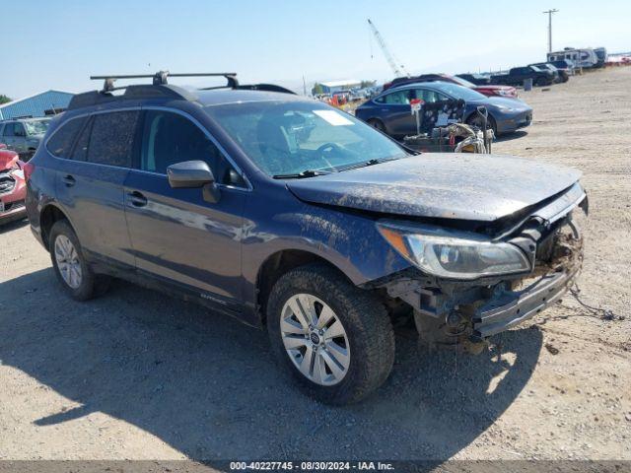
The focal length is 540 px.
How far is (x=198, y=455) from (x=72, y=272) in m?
3.02

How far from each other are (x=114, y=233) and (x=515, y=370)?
128 inches

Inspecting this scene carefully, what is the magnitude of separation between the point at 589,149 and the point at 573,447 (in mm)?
9519

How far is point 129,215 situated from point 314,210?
1.84 metres

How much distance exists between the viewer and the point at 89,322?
479cm

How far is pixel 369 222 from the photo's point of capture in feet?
9.39

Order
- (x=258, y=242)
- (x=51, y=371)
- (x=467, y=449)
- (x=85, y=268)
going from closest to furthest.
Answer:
(x=467, y=449)
(x=258, y=242)
(x=51, y=371)
(x=85, y=268)

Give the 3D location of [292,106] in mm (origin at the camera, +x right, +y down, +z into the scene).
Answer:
(-187, -1048, 4332)

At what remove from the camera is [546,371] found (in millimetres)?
3400

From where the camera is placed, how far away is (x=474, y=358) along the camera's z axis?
143 inches

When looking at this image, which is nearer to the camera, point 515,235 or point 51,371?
point 515,235

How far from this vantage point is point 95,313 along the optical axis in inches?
196

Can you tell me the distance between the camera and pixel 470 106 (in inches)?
521

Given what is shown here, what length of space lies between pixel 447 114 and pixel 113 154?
843 centimetres

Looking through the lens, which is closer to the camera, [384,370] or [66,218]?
[384,370]

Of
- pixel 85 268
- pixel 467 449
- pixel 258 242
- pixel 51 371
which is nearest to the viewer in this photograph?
pixel 467 449

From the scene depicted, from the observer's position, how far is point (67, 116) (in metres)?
5.23

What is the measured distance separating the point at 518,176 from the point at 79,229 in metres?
3.77

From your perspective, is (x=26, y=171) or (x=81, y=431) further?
(x=26, y=171)

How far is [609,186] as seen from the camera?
757cm

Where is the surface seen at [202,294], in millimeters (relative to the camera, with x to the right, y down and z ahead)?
(-808, 413, 3836)

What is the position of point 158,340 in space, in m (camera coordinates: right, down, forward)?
(-1.27, 0.84, 4.34)

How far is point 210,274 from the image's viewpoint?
3.71m
